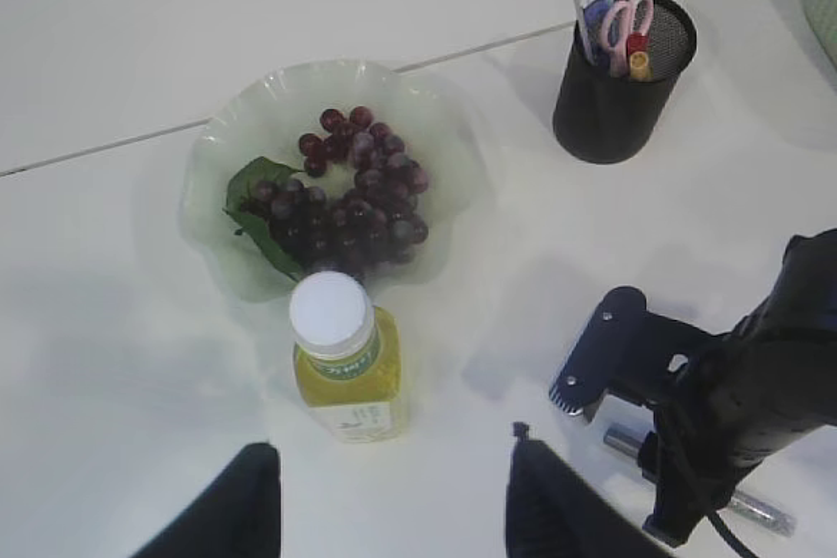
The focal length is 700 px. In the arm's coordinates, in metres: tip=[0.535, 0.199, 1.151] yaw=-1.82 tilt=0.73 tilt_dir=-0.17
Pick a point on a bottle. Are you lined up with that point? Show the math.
Bottle: at (347, 344)
Where the gripper would land, going straight down: (421, 556)
Error right in the picture ≈ -0.031 m
Error up in the picture ≈ 0.088 m
Picture right, in the arm's axes = (cos(yaw), sin(yaw)) = (cos(-1.82), sin(-1.82)) = (-0.247, -0.969)
Picture up, in the arm's axes = (-sin(yaw), cos(yaw)) = (0.969, -0.247)
Move = error right × picture right + error up × picture up = -0.031 × (-0.247, -0.969) + 0.088 × (0.969, -0.247) = (0.093, 0.008) m
Goal = tip + move = (0.535, 0.199) + (0.093, 0.008) = (0.628, 0.207) m
Distance to move = √(0.093² + 0.008²) = 0.093 m
Lined up (within 0.02 m)? 0.093 ≥ 0.02, so no
